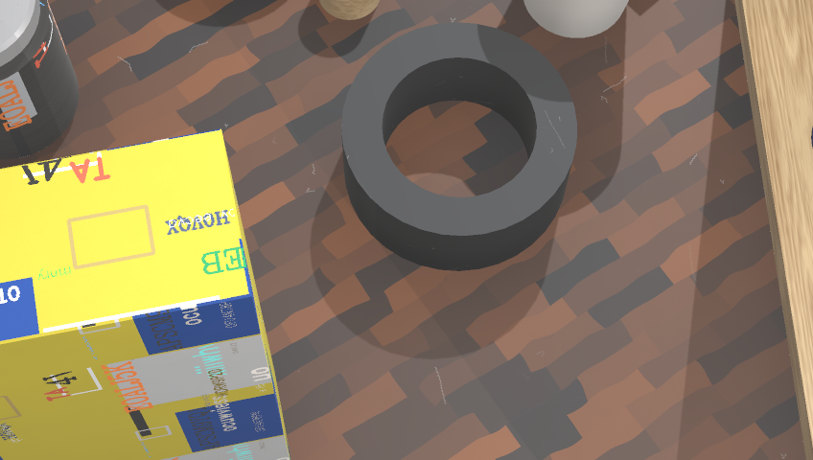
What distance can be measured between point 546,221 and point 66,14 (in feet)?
0.926

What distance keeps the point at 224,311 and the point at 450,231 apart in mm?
262

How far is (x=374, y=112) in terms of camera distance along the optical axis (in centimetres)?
80.8

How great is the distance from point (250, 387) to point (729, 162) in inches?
13.35

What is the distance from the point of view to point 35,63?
780 mm

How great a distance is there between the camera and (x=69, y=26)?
2.883ft

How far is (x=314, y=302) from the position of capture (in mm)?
822

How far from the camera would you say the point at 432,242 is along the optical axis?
2.616ft

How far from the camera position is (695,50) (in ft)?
2.878

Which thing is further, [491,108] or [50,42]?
[491,108]

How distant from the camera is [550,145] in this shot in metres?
0.802

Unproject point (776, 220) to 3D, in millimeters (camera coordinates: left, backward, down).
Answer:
(-186, -826, -5)

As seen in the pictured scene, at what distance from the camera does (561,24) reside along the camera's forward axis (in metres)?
0.865

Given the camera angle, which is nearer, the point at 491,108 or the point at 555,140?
the point at 555,140

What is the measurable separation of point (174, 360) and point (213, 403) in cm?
6.0

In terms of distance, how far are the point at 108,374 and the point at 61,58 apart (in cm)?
28.5

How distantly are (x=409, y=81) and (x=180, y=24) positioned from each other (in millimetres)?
139

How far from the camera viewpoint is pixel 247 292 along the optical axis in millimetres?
528

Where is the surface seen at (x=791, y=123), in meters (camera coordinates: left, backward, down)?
(-0.198, -0.845, -0.055)

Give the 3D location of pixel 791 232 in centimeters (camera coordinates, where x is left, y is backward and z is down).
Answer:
(-19.3, -82.2, 0.1)
